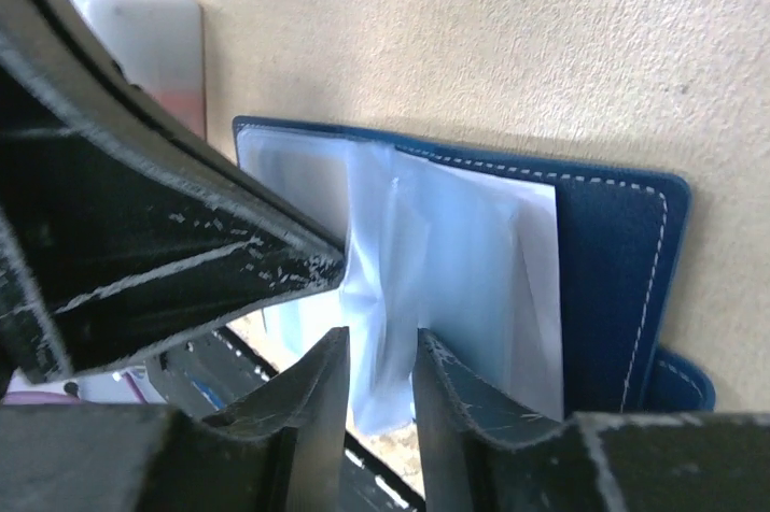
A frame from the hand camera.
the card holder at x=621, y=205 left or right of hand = right
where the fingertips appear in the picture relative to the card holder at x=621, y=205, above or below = below
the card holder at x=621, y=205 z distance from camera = 98 millimetres
